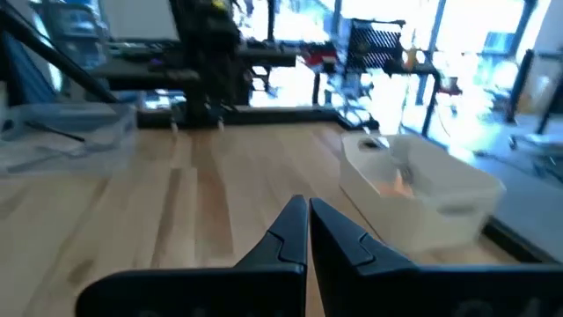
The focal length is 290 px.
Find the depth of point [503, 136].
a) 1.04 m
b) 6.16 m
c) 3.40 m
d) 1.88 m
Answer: c) 3.40 m
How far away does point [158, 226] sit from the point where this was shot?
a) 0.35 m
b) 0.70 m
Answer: a) 0.35 m
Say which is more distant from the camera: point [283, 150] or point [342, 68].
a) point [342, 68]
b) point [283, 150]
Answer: a) point [342, 68]
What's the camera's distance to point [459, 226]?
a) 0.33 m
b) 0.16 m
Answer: a) 0.33 m
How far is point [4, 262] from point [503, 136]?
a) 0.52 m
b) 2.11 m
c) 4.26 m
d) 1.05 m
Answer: c) 4.26 m
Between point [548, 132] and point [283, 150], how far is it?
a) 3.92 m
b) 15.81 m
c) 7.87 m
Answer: a) 3.92 m
